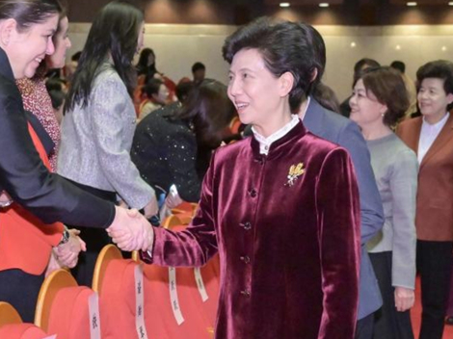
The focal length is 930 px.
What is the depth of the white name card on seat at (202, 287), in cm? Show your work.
Edges: (195, 267), (206, 301)
Actual size: about 14.6 cm
Size in pixels = sqrt((206 - 195)^2 + (301 - 267)^2) = 36 px
Depth = focal length * actual size / size in pixels = 930 * 14.6 / 36 = 377.2 cm
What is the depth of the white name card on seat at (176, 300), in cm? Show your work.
Edges: (170, 268), (179, 325)
Actual size: about 21.0 cm
Size in pixels = sqrt((179 - 170)^2 + (325 - 268)^2) = 58 px
Depth = focal length * actual size / size in pixels = 930 * 21.0 / 58 = 336.7 cm
